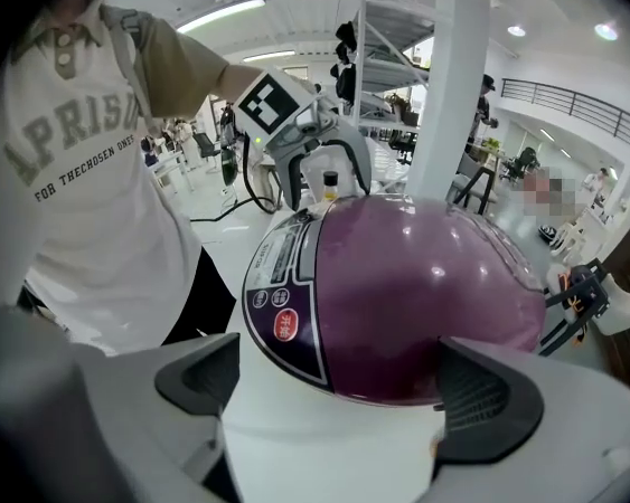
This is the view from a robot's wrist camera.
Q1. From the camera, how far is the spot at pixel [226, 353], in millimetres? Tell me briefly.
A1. The estimated depth of the spot at pixel [226, 353] from the camera is 68 millimetres.

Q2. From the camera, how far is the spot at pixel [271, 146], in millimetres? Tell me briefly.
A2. The estimated depth of the spot at pixel [271, 146] from the camera is 211 millimetres.

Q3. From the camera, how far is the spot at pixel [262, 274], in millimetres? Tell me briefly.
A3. The estimated depth of the spot at pixel [262, 274] from the camera is 160 millimetres.

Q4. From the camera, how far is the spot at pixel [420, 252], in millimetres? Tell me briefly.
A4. The estimated depth of the spot at pixel [420, 252] from the camera is 122 millimetres.

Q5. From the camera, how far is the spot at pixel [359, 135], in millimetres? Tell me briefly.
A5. The estimated depth of the spot at pixel [359, 135] from the camera is 189 millimetres.

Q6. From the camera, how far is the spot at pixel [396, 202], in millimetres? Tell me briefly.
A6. The estimated depth of the spot at pixel [396, 202] from the camera is 183 millimetres.

